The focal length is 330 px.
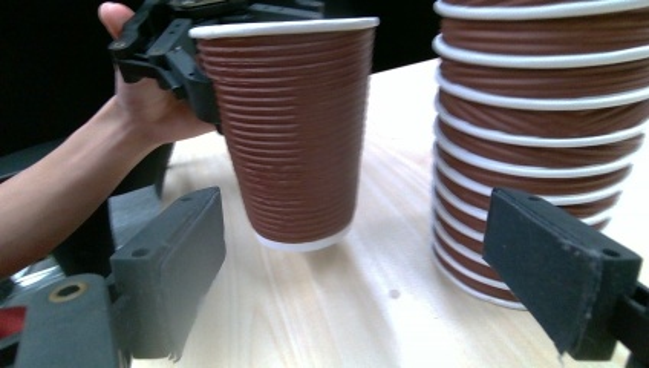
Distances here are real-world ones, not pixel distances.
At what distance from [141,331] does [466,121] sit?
135mm

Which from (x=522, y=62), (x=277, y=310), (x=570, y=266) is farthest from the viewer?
(x=277, y=310)

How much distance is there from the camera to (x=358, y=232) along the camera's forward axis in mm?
243

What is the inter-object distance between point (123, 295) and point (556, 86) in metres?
0.14

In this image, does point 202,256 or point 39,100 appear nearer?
point 202,256

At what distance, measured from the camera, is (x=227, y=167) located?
14.10 inches

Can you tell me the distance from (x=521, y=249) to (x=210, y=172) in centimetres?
32.1

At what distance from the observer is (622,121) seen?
117 millimetres

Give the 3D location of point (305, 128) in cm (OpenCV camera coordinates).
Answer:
(-0.8, -2.3, 13.6)

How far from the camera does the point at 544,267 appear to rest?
0.08 metres

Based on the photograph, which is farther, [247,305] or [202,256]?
[247,305]

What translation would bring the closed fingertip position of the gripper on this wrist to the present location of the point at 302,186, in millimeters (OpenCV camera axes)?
(-19, -5, 42)

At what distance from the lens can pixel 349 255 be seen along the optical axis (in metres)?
0.22

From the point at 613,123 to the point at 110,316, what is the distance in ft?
0.52

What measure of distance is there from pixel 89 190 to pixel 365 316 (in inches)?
9.84

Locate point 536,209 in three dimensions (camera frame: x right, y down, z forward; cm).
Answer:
(5.3, 0.6, 8.3)

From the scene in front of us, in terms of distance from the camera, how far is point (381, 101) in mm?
446

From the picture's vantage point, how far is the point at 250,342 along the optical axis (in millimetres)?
182

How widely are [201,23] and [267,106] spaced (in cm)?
11.2

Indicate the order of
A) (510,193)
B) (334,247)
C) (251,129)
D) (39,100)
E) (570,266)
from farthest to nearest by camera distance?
(39,100)
(334,247)
(251,129)
(510,193)
(570,266)

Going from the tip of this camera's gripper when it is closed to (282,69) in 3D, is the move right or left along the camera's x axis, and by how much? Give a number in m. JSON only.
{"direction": "left", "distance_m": 0.024}

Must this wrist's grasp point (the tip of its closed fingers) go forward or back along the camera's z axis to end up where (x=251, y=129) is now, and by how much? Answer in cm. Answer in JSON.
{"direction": "forward", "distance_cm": 2.3}

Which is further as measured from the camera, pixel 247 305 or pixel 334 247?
pixel 334 247

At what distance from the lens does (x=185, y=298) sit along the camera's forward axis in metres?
0.07

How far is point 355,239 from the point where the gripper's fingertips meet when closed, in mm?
129

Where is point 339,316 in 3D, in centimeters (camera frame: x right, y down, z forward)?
(0.8, 7.5, 18.7)

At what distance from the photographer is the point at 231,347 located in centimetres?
18.1
